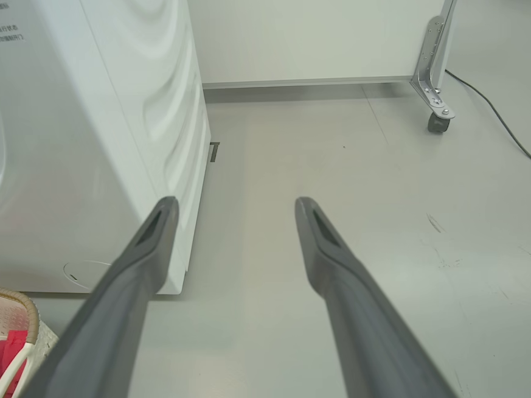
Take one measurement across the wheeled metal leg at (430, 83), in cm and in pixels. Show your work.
Physical size ≈ 24.7 cm
Endpoints: (425, 33), (436, 132)
Size in pixels = √((436 − 425)² + (132 − 33)²) = 100 px
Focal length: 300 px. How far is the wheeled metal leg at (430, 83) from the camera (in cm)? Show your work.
Depth = focal length × physical size / size in pixels = 300 × 24.7 / 100 = 74.1 cm
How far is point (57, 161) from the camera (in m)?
0.264
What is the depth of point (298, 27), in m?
0.721
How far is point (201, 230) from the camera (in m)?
0.569
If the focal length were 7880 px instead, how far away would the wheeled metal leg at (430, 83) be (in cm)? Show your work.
Depth = focal length × physical size / size in pixels = 7880 × 24.7 / 100 = 1946.4 cm
